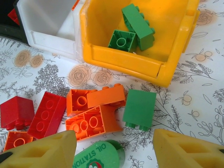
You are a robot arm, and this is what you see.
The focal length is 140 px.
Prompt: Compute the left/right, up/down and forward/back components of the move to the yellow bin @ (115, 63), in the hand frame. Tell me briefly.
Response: Roughly 0.3 centimeters right, 2.2 centimeters up and 9.9 centimeters forward.

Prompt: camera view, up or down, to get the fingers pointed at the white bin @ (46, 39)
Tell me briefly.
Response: Move the hand up.

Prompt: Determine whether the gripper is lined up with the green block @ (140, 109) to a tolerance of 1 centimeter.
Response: No.

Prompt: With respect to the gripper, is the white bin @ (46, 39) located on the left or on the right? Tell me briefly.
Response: Left, judging by the image.

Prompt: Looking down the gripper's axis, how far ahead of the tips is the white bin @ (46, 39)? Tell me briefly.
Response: Close to 15.7 centimeters.

